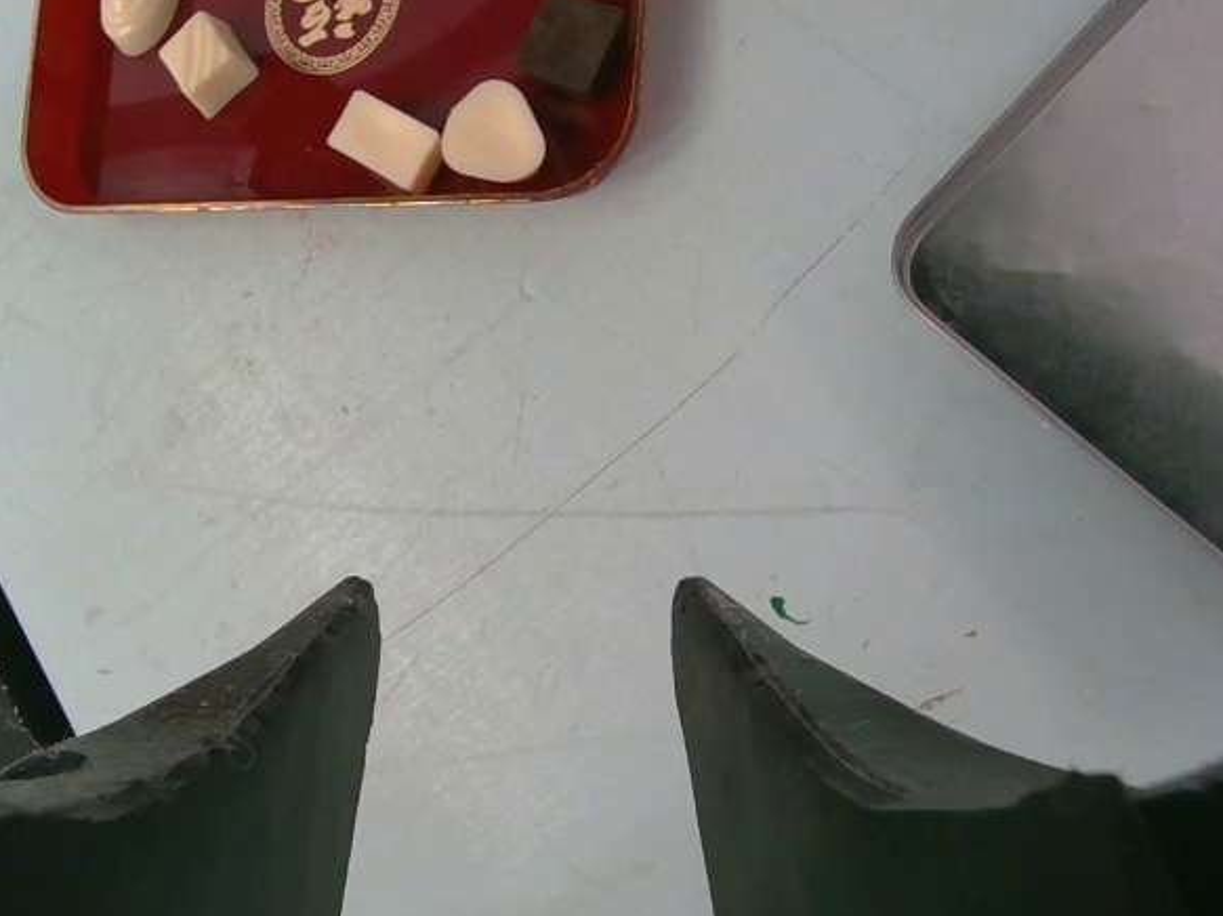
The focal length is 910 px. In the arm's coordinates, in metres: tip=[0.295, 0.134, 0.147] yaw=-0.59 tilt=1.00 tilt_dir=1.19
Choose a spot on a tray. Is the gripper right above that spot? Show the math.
Tray: at (125, 152)
Where the gripper would land: (667, 580)
Error right in the image ≈ -0.210 m
Error up in the image ≈ 0.168 m
Image right, in the arm's axes = (cos(yaw), sin(yaw)) = (cos(-0.59), sin(-0.59)) = (0.831, -0.556)
Image up, in the arm's axes = (-sin(yaw), cos(yaw)) = (0.556, 0.831)
Move = error right · image right + error up · image up = -0.210 · (0.831, -0.556) + 0.168 · (0.556, 0.831) = (-0.081, 0.256) m
New position = tip + move = (0.295, 0.134) + (-0.081, 0.256) = (0.214, 0.390) m
Distance to move = √((-0.081)² + 0.256²) = 0.269 m
Lined up (within 0.02 m)? 0.269 ≥ 0.02, so no
